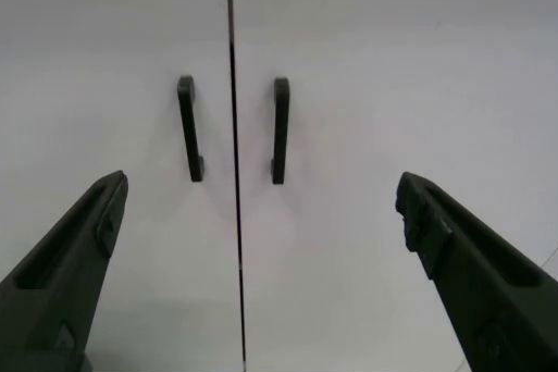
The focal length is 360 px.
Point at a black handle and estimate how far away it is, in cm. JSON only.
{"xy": [187, 87], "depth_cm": 26.8}
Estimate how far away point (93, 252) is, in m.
0.09
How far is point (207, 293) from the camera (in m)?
0.46
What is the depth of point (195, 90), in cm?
28.6
